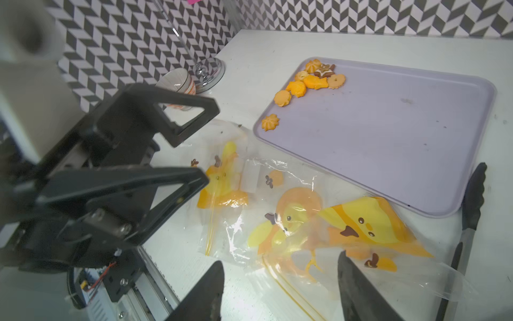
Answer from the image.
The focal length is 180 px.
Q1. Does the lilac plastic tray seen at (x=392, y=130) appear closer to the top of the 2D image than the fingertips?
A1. yes

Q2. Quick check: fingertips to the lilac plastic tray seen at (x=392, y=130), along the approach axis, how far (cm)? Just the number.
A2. 25.7

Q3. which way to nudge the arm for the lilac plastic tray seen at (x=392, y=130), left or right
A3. right

